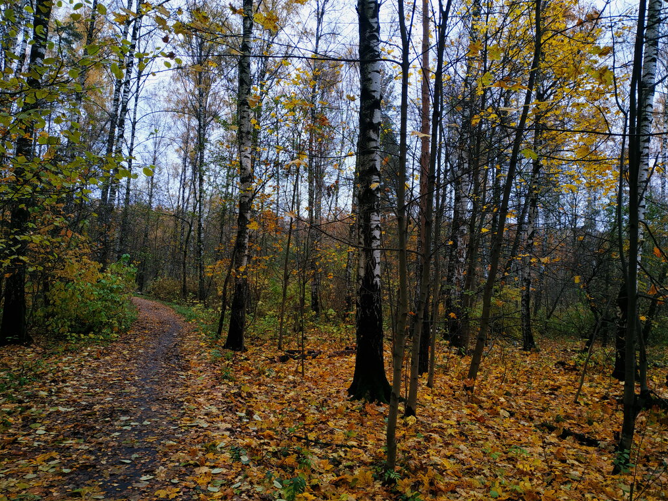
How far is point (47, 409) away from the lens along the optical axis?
427cm

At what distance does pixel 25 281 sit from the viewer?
7.82 m

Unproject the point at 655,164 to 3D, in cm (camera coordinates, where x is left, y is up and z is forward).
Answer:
(-332, 88, 358)

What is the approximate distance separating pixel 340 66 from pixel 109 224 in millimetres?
12589

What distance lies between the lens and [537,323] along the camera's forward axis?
14662 millimetres

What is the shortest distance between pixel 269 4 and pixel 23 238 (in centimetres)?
1036

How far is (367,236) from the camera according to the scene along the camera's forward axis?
510 cm

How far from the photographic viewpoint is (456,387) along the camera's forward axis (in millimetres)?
6391

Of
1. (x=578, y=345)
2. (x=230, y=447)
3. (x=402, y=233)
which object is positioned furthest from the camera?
(x=578, y=345)

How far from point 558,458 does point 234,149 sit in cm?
1572

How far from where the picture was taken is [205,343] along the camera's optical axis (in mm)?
9330

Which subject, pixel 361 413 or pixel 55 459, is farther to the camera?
pixel 361 413

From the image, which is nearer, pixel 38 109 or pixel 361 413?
pixel 38 109

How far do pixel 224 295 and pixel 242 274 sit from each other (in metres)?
3.12

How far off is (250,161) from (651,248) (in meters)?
11.8

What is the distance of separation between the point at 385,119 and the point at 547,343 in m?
11.6

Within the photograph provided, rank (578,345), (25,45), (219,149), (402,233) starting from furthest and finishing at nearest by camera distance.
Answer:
(219,149)
(578,345)
(25,45)
(402,233)

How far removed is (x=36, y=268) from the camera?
6.55 m

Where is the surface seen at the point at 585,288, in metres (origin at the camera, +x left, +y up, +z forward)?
(-6.34, -0.97, 8.68)

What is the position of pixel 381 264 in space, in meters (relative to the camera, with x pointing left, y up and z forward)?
(-0.75, -0.22, 5.44)

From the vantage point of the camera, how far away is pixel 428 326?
6.86 meters

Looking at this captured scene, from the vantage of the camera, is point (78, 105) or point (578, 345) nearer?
point (78, 105)

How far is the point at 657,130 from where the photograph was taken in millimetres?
14248
